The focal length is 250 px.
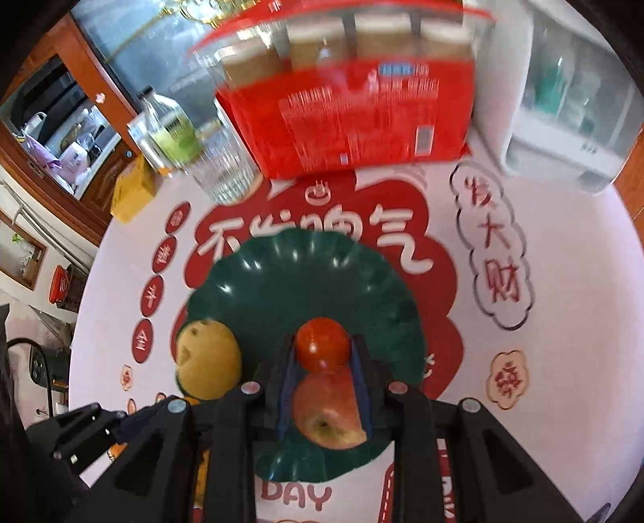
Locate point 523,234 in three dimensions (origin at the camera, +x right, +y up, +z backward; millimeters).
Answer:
(236, 50, -216)

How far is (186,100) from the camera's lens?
0.327 m

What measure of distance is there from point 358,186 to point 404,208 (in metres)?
0.064

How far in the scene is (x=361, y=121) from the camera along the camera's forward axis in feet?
0.727

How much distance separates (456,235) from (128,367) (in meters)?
0.466

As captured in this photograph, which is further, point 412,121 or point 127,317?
point 127,317

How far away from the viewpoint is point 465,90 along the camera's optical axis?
0.171 meters

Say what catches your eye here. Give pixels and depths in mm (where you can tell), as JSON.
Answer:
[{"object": "yellow pear", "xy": [208, 358], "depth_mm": 177}, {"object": "glass tumbler", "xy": [223, 169]}, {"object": "dark green scalloped plate", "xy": [306, 274], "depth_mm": 240}, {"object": "red apple", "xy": [328, 412], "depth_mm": 142}, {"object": "red tomato", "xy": [323, 345], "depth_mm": 108}]

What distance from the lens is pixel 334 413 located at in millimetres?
141

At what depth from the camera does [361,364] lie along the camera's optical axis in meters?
0.095

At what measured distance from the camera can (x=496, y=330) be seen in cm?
18.9

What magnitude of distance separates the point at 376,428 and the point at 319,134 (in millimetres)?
269

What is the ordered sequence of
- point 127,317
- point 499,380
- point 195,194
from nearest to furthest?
point 499,380, point 127,317, point 195,194

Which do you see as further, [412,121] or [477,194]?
[477,194]

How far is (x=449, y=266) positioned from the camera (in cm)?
22.5

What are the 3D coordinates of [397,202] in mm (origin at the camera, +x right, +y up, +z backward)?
(86, 86, -267)

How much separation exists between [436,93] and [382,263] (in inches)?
7.48

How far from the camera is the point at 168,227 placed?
1.132 feet
